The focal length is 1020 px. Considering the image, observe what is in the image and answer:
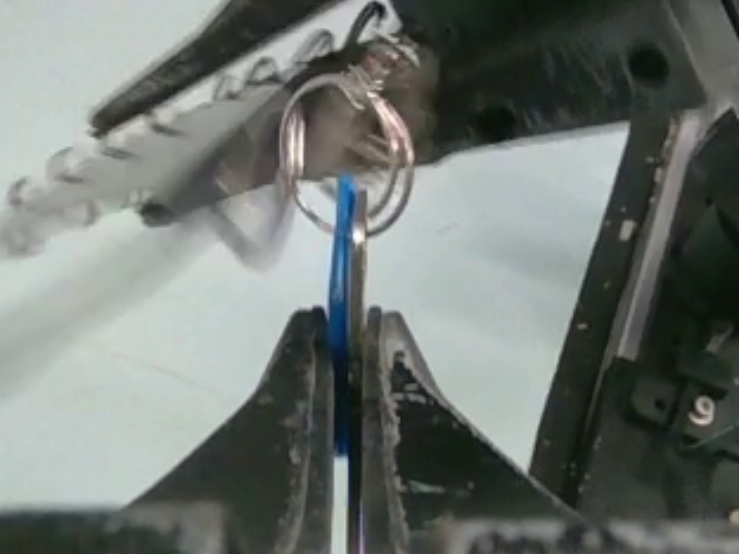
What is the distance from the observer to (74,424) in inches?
19.09

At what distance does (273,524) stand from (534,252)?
51.0 centimetres

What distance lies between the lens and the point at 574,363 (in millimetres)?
545

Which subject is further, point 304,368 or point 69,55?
point 69,55

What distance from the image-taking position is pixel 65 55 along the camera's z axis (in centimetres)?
60.0

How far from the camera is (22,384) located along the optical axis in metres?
0.491

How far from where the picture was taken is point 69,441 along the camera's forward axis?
0.480 m

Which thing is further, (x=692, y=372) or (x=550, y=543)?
(x=692, y=372)

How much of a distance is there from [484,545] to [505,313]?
1.714ft

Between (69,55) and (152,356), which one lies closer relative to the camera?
(152,356)

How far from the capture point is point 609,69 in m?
0.174

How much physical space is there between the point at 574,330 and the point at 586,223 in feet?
0.234

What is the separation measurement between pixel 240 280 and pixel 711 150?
24.5 cm

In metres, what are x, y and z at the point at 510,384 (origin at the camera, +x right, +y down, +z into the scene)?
(0.073, 0.055, 0.531)

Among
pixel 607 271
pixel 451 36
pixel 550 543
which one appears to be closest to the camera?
pixel 550 543

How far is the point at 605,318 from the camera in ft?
1.843

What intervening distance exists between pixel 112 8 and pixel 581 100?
19.90 inches

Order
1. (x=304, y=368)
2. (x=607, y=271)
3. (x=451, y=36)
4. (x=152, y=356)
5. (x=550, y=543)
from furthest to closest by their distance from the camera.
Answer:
(x=607, y=271)
(x=152, y=356)
(x=451, y=36)
(x=304, y=368)
(x=550, y=543)

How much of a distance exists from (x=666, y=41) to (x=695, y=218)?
440 mm

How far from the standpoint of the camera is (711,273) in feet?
1.738

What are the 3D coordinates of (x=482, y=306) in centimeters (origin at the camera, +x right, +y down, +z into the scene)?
(6.1, 1.5, 55.2)

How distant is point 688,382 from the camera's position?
0.531 meters

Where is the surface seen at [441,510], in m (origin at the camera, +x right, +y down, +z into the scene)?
(0.006, 0.018, 0.080)
